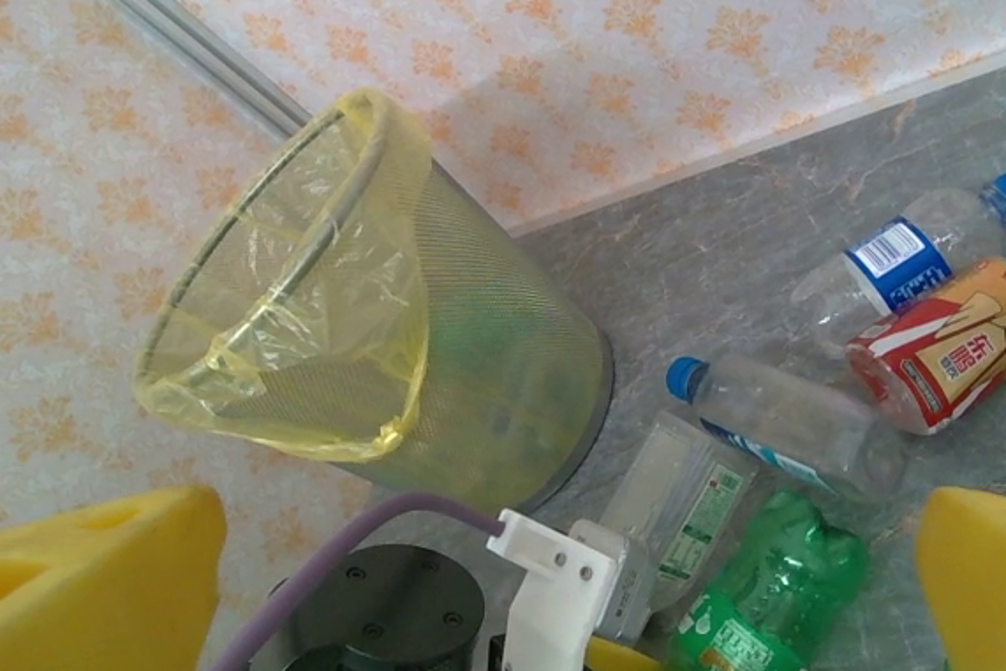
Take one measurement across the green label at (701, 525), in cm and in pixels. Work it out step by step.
Real size ~ 7.2 cm
Endpoints: (671, 578), (732, 471)
Size in pixels = sqrt((732 - 671)**2 + (578 - 471)**2) = 123 px
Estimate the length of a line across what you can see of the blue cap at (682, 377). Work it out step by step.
Real size ~ 3.0 cm
Endpoints: (674, 395), (693, 357)
Size in pixels = sqrt((693 - 674)**2 + (395 - 357)**2) = 42 px
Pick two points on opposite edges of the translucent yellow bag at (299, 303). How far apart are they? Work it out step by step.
Real size ~ 26.1 cm
Endpoints: (264, 443), (353, 94)
Size in pixels = sqrt((353 - 264)**2 + (443 - 94)**2) = 360 px
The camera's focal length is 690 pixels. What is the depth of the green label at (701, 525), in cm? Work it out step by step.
Distance from the camera = focal length * real size / size in pixels = 690 * 7.2 / 123 = 40.4 cm
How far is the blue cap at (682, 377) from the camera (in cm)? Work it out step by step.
Distance from the camera = focal length * real size / size in pixels = 690 * 3.0 / 42 = 49.3 cm
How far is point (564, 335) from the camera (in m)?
0.55
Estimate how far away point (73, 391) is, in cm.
60.9
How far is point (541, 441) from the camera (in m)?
0.52
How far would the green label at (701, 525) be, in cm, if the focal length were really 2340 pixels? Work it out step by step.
Distance from the camera = focal length * real size / size in pixels = 2340 * 7.2 / 123 = 137.0 cm
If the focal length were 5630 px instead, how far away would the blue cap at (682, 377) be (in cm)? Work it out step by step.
Distance from the camera = focal length * real size / size in pixels = 5630 * 3.0 / 42 = 402.1 cm
